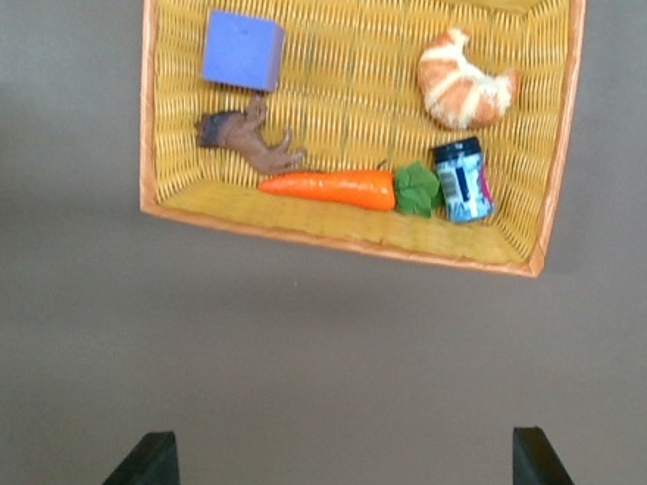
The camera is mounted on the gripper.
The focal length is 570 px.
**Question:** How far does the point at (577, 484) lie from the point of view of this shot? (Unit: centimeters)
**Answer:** Approximately 62.5 centimeters.

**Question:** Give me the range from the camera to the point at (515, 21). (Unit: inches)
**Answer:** The depth is 21.1 inches.

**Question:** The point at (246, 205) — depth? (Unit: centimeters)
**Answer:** Its depth is about 58.3 centimeters.

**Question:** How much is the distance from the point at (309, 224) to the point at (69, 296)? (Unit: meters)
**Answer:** They're about 0.299 meters apart.

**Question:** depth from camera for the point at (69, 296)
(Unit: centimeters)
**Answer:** The point at (69, 296) sits about 66.8 centimeters away.

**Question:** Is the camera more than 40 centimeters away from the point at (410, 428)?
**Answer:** Yep

